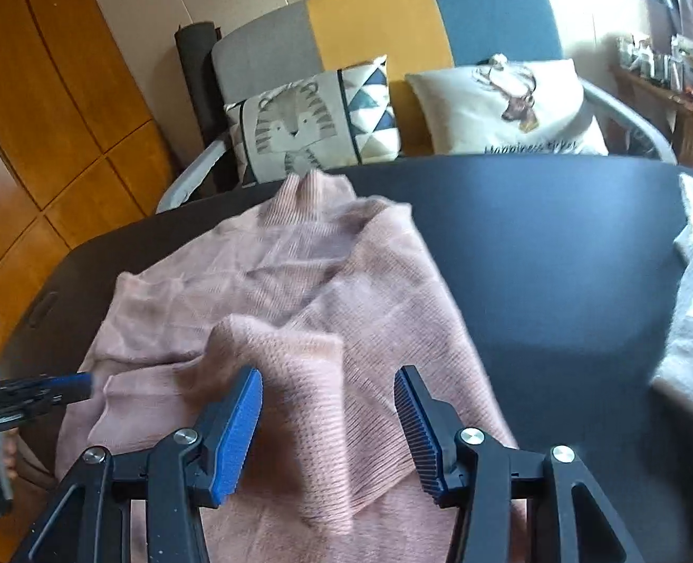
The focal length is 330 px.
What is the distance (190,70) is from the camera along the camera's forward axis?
0.906m

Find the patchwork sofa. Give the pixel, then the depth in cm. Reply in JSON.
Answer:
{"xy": [384, 17], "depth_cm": 68.7}

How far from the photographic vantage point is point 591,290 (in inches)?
8.96

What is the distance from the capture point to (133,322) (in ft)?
1.090

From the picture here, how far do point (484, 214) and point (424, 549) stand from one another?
1.047 ft

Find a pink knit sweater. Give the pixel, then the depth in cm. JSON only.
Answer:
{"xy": [331, 307], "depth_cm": 25.2}

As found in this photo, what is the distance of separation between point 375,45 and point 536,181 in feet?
2.246

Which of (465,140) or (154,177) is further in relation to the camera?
(154,177)

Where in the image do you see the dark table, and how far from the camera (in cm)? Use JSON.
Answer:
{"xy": [542, 234], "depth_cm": 28.9}

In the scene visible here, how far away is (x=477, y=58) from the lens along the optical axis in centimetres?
70.5

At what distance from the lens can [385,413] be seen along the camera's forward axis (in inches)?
7.74

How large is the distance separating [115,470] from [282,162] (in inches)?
35.63

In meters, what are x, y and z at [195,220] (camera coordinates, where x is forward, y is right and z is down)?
(0.525, -0.267, -0.111)

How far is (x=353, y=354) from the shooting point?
21.9cm

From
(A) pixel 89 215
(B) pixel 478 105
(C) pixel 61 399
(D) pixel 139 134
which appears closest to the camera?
(C) pixel 61 399

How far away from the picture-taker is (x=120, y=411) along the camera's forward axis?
24.2 cm

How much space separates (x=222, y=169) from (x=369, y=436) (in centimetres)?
113.2

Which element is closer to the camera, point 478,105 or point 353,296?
point 353,296

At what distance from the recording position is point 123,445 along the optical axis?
0.686 feet

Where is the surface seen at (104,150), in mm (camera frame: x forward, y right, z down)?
(945, -959, -538)
